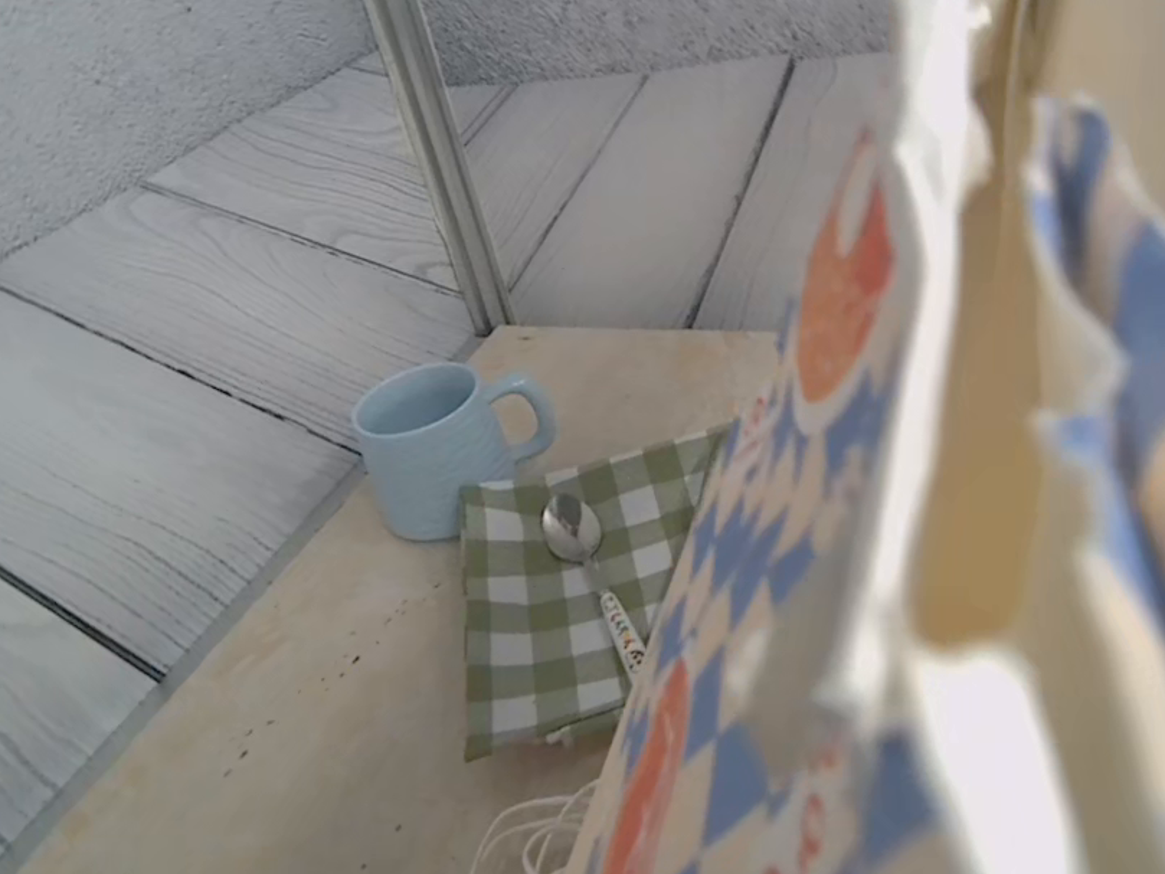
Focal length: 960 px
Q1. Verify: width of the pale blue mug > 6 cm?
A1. yes

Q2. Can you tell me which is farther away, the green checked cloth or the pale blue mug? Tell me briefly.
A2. The pale blue mug, it's more distant.

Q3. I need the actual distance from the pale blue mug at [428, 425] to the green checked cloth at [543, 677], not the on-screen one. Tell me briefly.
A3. Best guess: 18.3 cm.

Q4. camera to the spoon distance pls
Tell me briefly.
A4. That's 63.1 cm.

